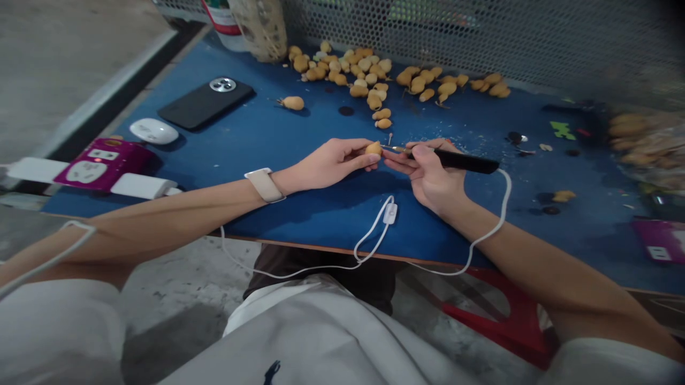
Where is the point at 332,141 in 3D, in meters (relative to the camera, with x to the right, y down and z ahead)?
(-0.010, -0.093, 0.220)

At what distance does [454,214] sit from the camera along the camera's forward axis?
0.769 feet

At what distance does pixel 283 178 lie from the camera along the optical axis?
0.213 metres

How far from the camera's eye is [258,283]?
43.0 cm

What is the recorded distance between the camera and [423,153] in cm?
20.3

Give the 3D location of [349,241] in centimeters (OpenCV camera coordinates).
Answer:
(1.5, 9.4, 25.4)

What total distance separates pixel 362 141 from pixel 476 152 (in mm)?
269

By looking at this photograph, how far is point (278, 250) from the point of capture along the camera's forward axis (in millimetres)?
441

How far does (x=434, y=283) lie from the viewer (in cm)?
103.4

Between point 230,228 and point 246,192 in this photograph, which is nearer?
point 246,192

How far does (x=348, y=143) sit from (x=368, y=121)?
6.07 inches

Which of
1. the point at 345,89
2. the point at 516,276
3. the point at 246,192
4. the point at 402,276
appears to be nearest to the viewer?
the point at 246,192

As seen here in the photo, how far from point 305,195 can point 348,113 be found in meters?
0.241

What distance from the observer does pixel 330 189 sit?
272 millimetres

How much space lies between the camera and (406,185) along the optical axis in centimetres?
28.9

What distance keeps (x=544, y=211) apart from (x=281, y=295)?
598mm

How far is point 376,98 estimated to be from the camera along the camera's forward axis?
0.336m

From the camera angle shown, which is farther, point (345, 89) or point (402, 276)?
point (402, 276)

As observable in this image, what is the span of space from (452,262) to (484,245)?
5.8 centimetres

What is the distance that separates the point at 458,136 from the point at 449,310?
1249 mm

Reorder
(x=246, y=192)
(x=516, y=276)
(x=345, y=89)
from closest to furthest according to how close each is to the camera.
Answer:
(x=246, y=192), (x=516, y=276), (x=345, y=89)

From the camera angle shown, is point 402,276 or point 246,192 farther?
point 402,276

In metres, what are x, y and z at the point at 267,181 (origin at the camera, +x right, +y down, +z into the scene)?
(-0.087, -0.021, 0.202)
